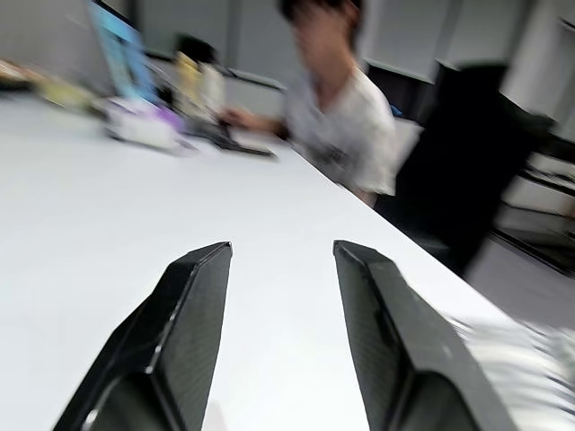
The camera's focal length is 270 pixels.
i need the depth for point (392, 290)
(Unit: inches)
2.5 inches
Tell me if point (395, 277) is beyond 1 inch from the camera.
yes
point (190, 298) vs point (345, 169), which is further away
point (345, 169)
Find the depth of point (199, 372). (Unit: inches)
2.7 inches
